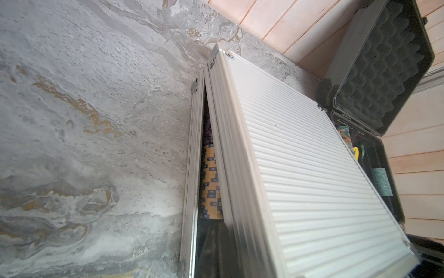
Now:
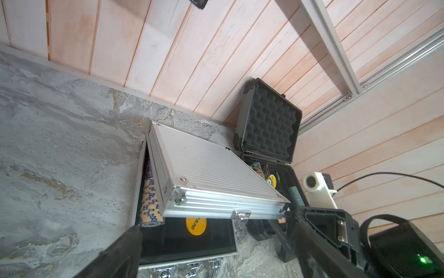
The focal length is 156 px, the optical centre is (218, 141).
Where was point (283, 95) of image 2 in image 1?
[424, 20]
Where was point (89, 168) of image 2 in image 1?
[131, 92]
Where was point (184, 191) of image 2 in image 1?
moved
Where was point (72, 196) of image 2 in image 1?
[108, 130]
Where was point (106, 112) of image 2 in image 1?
[152, 10]
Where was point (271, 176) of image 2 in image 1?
[354, 148]
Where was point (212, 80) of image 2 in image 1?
out of view
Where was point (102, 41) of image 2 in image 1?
out of view
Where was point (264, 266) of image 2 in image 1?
hidden
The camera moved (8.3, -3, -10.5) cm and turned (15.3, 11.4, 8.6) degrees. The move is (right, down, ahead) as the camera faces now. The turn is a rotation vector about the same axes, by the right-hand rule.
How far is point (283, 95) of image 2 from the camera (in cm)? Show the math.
In image 1: (424, 20)
Lens distortion: small, but non-square pixels can throw off triangulation
Estimated depth ≈ 55.0 cm
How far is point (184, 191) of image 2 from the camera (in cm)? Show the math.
In image 1: it moved, so can't triangulate
Estimated depth ≈ 15.4 cm
